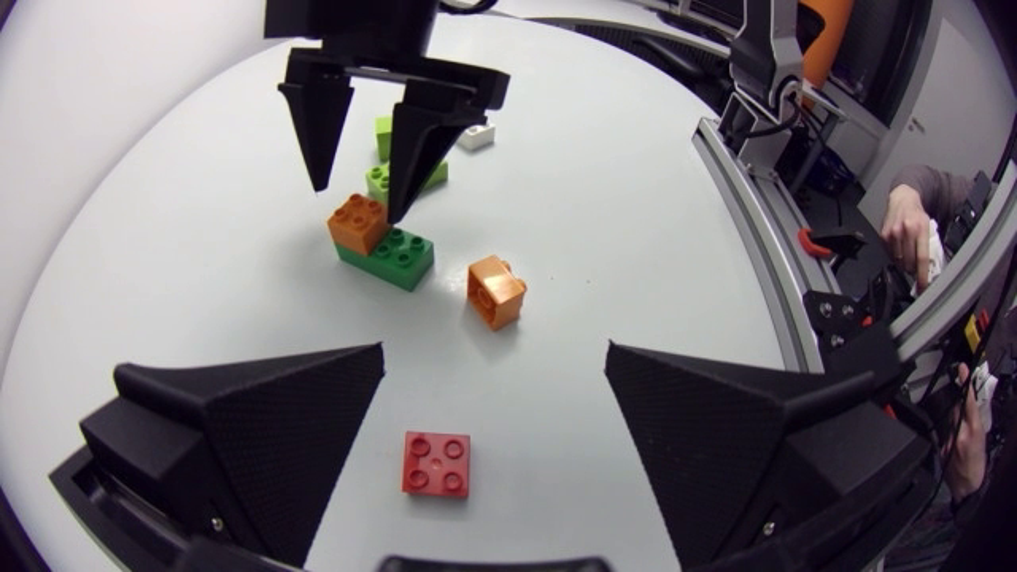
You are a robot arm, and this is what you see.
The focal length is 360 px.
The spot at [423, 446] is 0.02 m above the table.
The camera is 0.20 m above the table.
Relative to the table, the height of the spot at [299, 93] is 0.11 m.
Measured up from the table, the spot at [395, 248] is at 0.02 m.
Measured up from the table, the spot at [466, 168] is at 0.00 m.
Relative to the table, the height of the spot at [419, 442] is 0.02 m.
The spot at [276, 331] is 0.00 m above the table.
